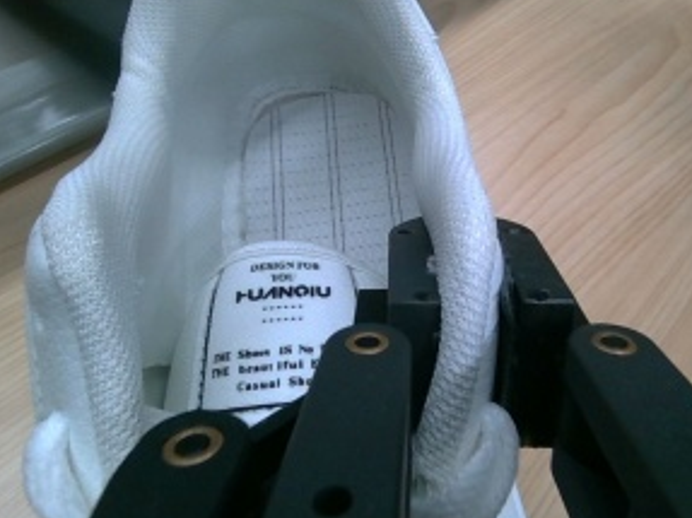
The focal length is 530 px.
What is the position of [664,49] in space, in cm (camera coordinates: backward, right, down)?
(-32.5, 21.2, -14.0)

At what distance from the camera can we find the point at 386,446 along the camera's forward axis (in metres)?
0.056

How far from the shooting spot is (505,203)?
0.832 ft

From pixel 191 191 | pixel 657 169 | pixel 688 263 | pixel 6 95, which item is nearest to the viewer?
pixel 191 191

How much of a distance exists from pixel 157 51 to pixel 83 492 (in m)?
0.091

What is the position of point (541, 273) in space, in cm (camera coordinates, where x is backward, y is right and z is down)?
(-8.4, 3.2, 0.2)

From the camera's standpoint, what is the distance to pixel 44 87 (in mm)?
236

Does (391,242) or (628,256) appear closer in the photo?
(391,242)

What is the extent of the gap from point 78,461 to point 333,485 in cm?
5.3

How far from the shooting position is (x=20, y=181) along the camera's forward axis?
223 millimetres

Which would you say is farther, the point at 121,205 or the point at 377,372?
the point at 121,205

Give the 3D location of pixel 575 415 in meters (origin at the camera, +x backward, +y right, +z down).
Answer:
(-0.070, 0.032, 0.022)

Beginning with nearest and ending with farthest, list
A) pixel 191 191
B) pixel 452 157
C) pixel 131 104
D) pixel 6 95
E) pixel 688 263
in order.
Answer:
pixel 452 157
pixel 131 104
pixel 191 191
pixel 6 95
pixel 688 263

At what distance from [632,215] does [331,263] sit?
0.202 m

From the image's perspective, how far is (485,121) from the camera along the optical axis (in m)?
0.274

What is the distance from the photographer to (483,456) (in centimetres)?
7.6

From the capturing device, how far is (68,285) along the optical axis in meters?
0.088

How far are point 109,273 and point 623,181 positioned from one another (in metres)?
0.266

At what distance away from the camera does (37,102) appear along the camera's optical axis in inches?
9.14

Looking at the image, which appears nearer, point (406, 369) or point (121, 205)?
point (406, 369)

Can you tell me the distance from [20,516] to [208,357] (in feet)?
0.387

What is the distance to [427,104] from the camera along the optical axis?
0.101m

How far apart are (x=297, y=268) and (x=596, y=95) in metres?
0.252
